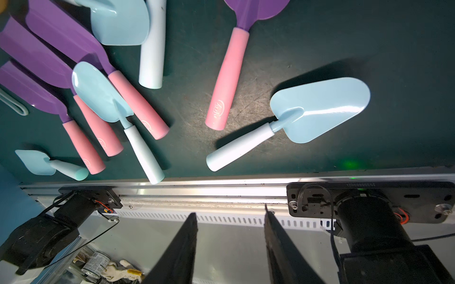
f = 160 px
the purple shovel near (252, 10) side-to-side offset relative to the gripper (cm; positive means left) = -2
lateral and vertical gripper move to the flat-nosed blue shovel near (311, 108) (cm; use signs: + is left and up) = (-9, 3)
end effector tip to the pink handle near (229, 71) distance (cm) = 13
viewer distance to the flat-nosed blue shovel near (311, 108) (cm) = 18
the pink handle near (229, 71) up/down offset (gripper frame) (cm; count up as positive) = 7
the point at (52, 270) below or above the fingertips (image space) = below
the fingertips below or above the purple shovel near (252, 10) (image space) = below
